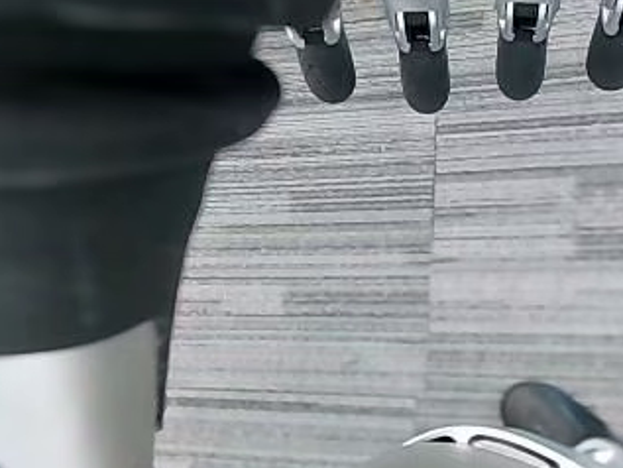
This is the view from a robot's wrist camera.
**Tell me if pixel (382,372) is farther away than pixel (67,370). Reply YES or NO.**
YES

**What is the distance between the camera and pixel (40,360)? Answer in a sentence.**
It's about 2.7 inches away.

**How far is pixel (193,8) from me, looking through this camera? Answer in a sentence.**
That's 2.4 inches.

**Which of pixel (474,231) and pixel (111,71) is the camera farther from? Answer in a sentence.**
Pixel (474,231) is farther.

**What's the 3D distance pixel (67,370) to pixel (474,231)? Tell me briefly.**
About 22.9 inches, straight-line.

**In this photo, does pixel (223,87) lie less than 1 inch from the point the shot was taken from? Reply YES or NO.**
NO

